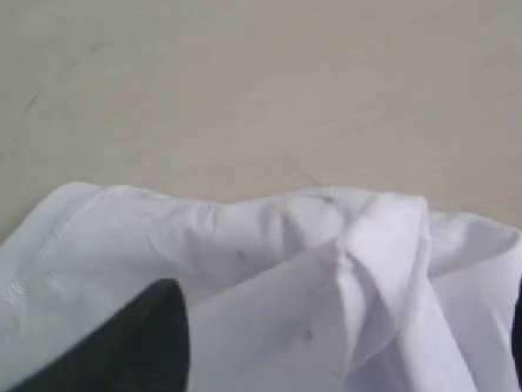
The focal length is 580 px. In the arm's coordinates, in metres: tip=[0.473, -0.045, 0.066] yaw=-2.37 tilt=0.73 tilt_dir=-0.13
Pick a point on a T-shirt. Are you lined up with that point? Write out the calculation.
T-shirt: pixel (359, 256)
Going straight down, the gripper lands at: (431, 311)
Offset right in the image ≈ -0.017 m
Offset up in the image ≈ 0.014 m
Image right, in the arm's axes = (cos(yaw), sin(yaw)) = (cos(-2.37), sin(-2.37)) = (-0.717, -0.697)
Image up, in the arm's axes = (-sin(yaw), cos(yaw)) = (0.697, -0.717)
Move = offset right · image right + offset up · image up = -0.017 · (-0.717, -0.697) + 0.014 · (0.697, -0.717) = (0.022, 0.002) m
Target = tip + move = (0.473, -0.045) + (0.022, 0.002) = (0.495, -0.043) m
Distance to move = √(0.022² + 0.002²) = 0.022 m
Lined up (within 0.02 m)? 0.022 ≥ 0.02, so no
